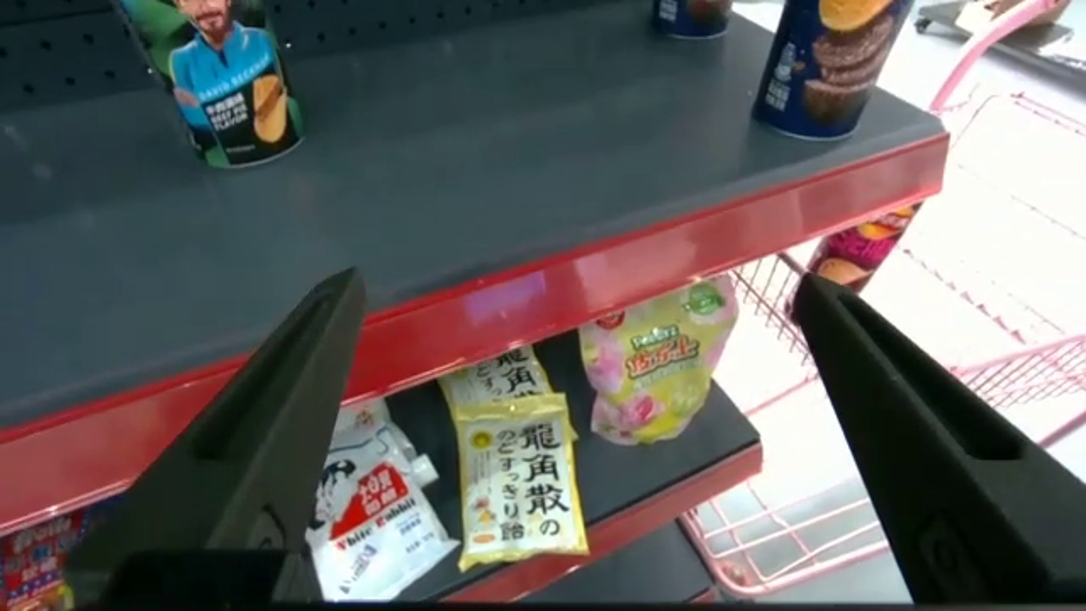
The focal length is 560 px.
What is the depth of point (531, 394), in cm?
69.2
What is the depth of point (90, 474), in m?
0.227
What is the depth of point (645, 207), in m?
0.297
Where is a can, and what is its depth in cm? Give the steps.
Location: (209, 43)
Edge pixels: (171, 92), (274, 37)
Apparent span = √((274 − 171)² + (92 − 37)²) = 117 px
Physical span ≈ 6.4 cm
Depth = focal length × physical span / apparent span = 560 × 6.4 / 117 = 30.6 cm
